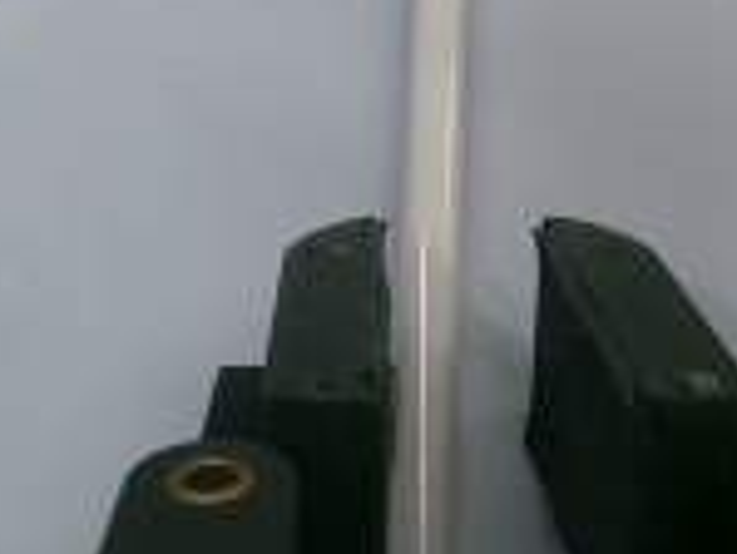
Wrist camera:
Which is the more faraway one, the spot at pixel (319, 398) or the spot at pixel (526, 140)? the spot at pixel (526, 140)
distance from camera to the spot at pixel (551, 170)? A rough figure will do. approx. 127 millimetres
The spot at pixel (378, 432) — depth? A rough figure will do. approx. 74 millimetres
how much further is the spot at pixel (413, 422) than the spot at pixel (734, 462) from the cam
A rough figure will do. approx. 39 millimetres
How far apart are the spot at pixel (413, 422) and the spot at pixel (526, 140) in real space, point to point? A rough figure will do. approx. 39 millimetres
